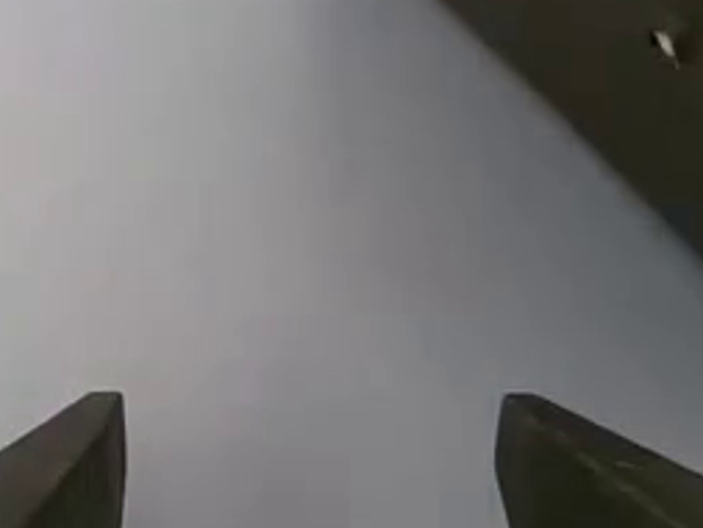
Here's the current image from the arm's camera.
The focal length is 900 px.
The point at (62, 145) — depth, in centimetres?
approximately 13.1 cm

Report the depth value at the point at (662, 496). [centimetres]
approximately 8.1 cm

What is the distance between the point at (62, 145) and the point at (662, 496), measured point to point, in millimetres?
approximately 94 mm

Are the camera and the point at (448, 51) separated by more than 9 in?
no

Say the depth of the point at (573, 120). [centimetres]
approximately 13.9 cm

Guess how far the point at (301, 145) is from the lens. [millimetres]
approximately 139 mm

